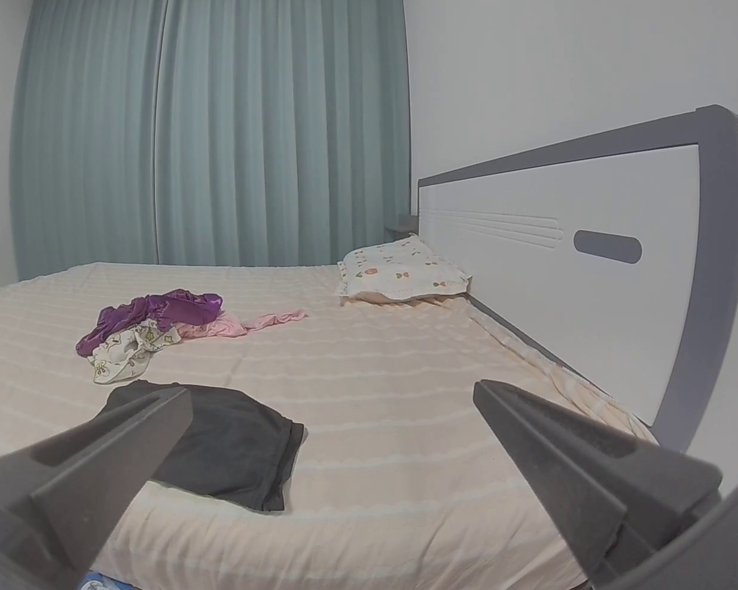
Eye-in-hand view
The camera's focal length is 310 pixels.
What's the distance to the spot at (314, 245) from the camera position in m? -> 1.93
What's the length of the vector from the spot at (242, 161) to the spot at (295, 0) in m? -> 1.18
At what distance from the camera does the spot at (356, 289) appear in m? -> 1.02
How far would I have to move to get from the spot at (314, 245) to the spot at (356, 289) in a straight line in m? -> 1.00
the camera and the spot at (384, 153) more than 4 metres apart? -> No.
